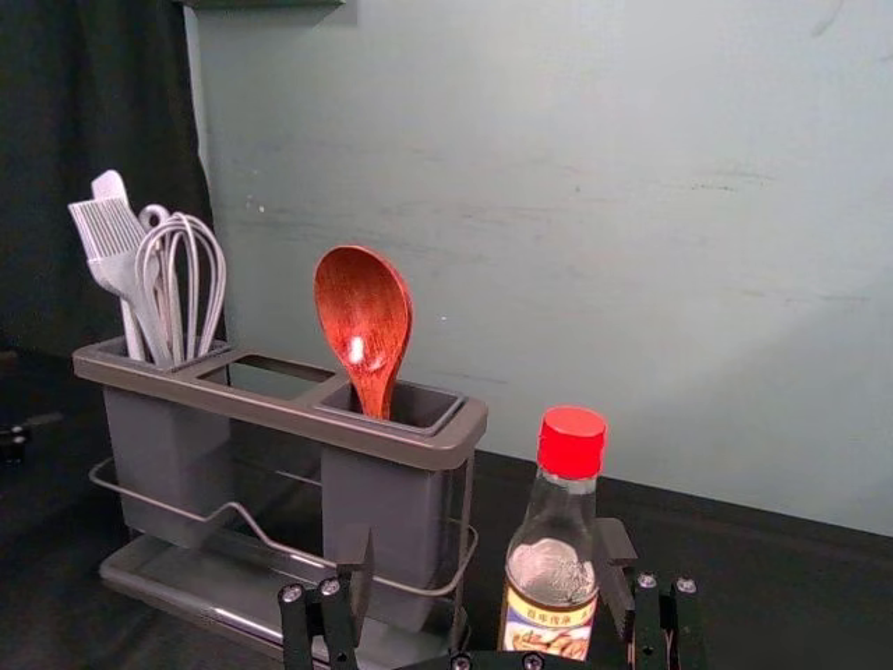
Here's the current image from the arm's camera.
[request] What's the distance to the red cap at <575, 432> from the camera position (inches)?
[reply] About 9.3 inches
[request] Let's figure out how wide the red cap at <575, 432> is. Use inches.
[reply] About 1.1 inches
